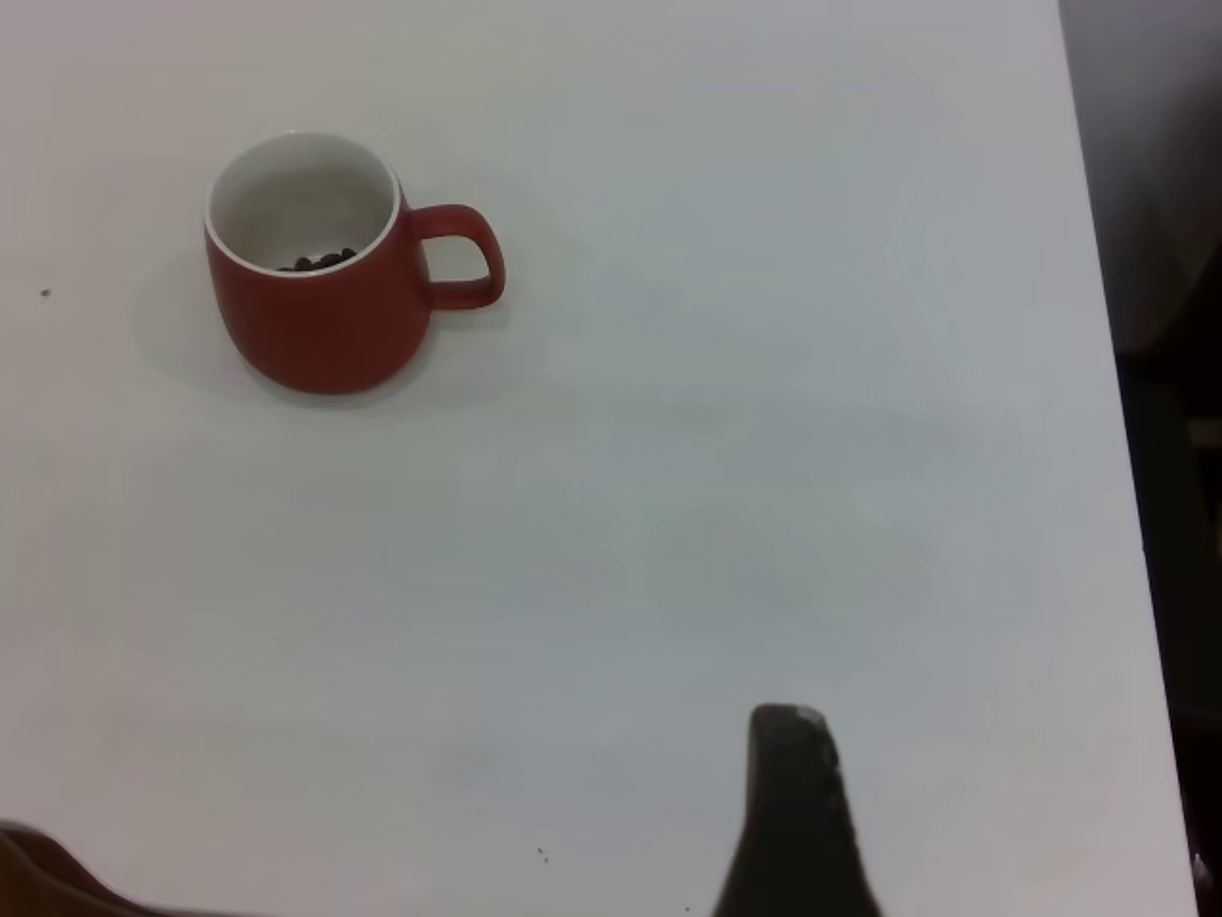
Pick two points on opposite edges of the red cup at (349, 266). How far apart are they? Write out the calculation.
Real span ≈ 10.8 cm
Opposite edges: (261, 144), (412, 354)
Apparent span = √((412 - 261)² + (354 - 144)²) = 259 px
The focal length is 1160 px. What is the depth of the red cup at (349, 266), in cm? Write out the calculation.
Distance = focal length × real span / apparent span = 1160 × 10.8 / 259 = 48.4 cm
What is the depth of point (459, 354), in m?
0.545
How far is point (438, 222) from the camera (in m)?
0.502
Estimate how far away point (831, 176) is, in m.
0.604
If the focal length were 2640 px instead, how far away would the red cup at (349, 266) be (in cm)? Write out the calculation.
Distance = focal length × real span / apparent span = 2640 × 10.8 / 259 = 110.1 cm
